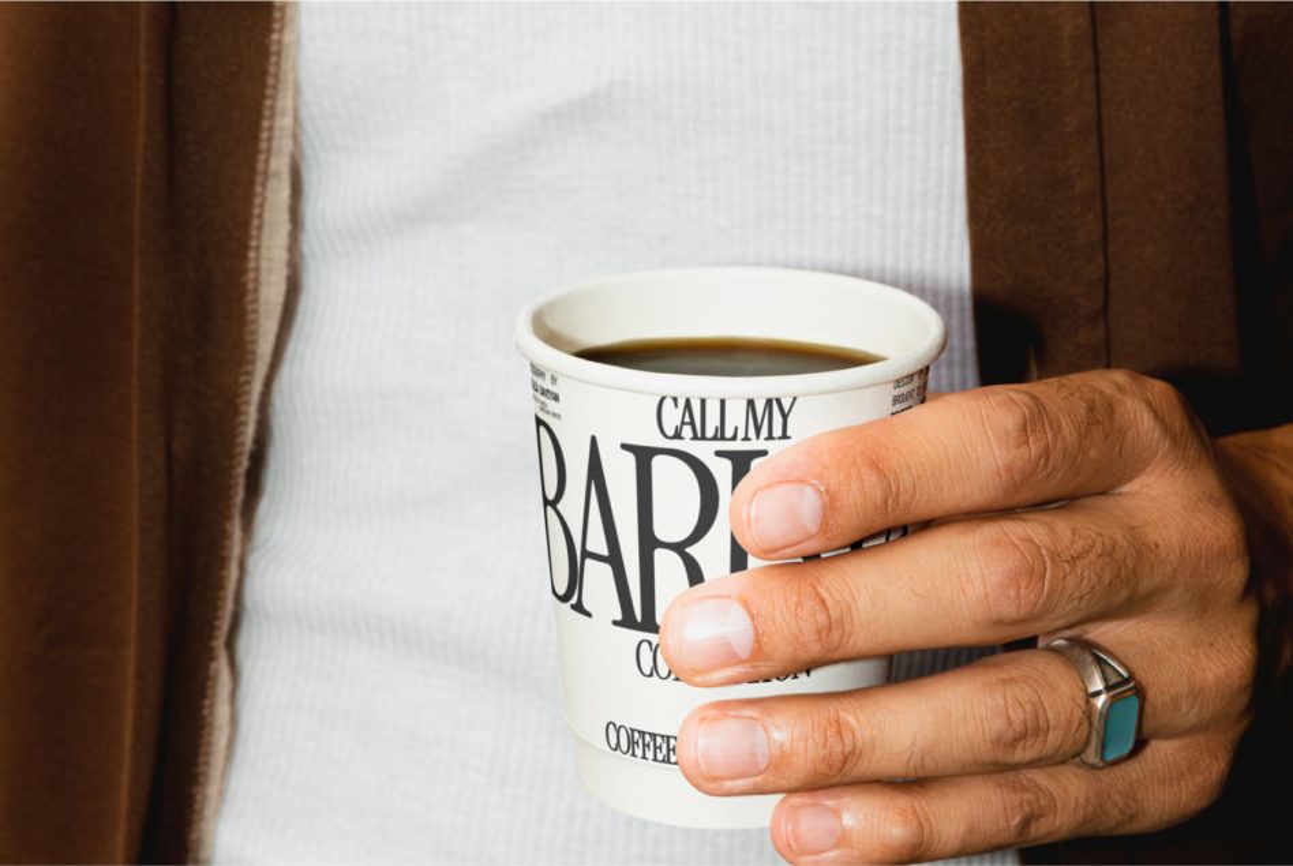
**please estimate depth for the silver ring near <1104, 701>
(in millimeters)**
~339 mm

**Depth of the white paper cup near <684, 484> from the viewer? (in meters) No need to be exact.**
~0.31 m

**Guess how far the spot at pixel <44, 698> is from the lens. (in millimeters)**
~451 mm

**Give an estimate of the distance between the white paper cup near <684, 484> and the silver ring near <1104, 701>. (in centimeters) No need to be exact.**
~10 cm

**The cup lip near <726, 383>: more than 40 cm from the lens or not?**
no

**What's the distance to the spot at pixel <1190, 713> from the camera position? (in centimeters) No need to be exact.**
~36 cm

